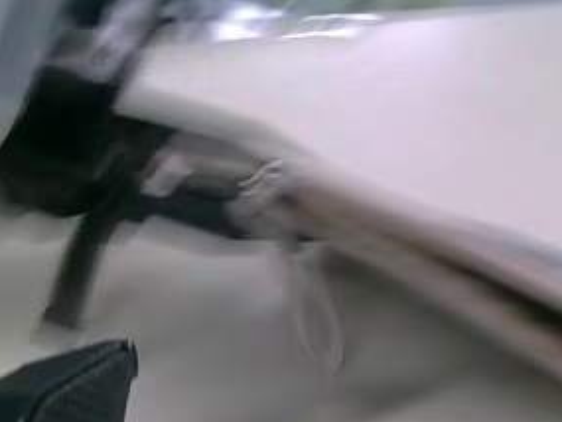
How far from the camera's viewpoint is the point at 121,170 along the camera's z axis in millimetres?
214

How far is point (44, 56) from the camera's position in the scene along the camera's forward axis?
19.3cm

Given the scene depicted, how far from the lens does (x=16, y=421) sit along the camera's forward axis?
71mm

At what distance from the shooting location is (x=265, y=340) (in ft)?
0.767

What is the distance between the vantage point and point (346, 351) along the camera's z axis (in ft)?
0.764

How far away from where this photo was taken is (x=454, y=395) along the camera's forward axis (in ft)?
0.718

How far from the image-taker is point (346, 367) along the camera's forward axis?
228 mm

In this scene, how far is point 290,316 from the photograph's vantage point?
0.241m

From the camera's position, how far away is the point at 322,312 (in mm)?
243
